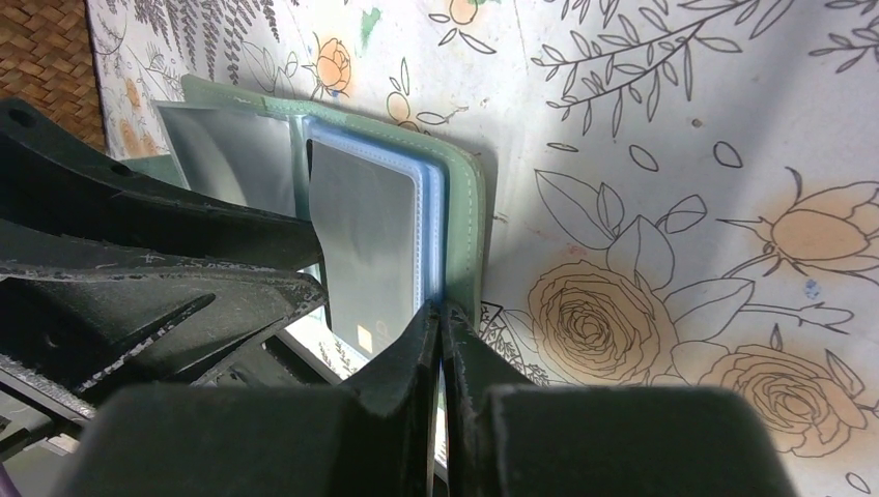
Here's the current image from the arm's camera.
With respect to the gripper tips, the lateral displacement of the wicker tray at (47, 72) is twenty-six centimetres to the left.
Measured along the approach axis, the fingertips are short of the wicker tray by twenty centimetres.
